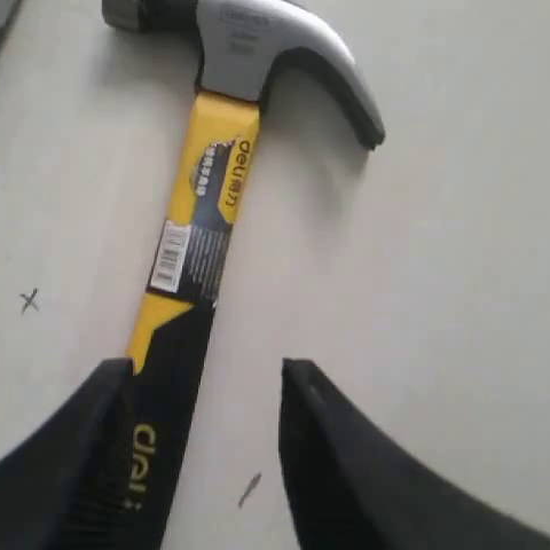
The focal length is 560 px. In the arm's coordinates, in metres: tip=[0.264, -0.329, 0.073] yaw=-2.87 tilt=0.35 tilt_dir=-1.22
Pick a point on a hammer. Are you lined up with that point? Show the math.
Hammer: pixel (205, 219)
Spot straight below the gripper: (216, 335)
Gap right in the image ≈ -0.004 m
Gap up in the image ≈ 0.042 m
Image right, in the arm's axes = (cos(yaw), sin(yaw)) = (cos(-2.87), sin(-2.87)) = (-0.963, -0.268)
Image up, in the arm's axes = (-sin(yaw), cos(yaw)) = (0.268, -0.963)
Move = gap right · image right + gap up · image up = -0.004 · (-0.963, -0.268) + 0.042 · (0.268, -0.963) = (0.015, -0.039) m
Goal = tip + move = (0.264, -0.329) + (0.015, -0.039) = (0.279, -0.368) m
Length of the move = √(0.015² + (-0.039)²) = 0.042 m
Lined up (within 0.02 m)? 0.042 ≥ 0.02, so no
